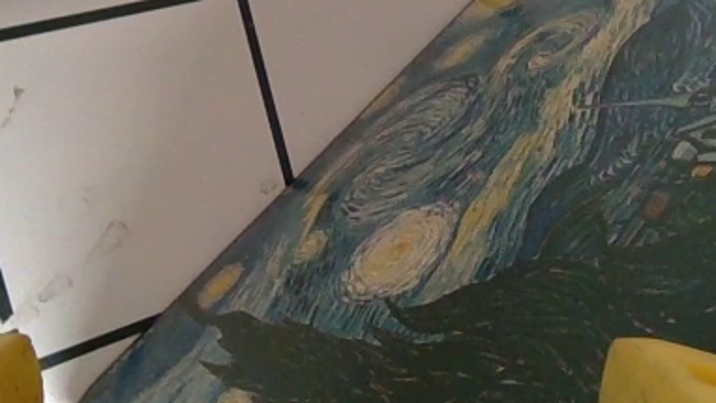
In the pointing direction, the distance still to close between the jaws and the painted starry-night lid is 62 mm.
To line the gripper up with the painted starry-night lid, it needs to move 64 mm to the right.
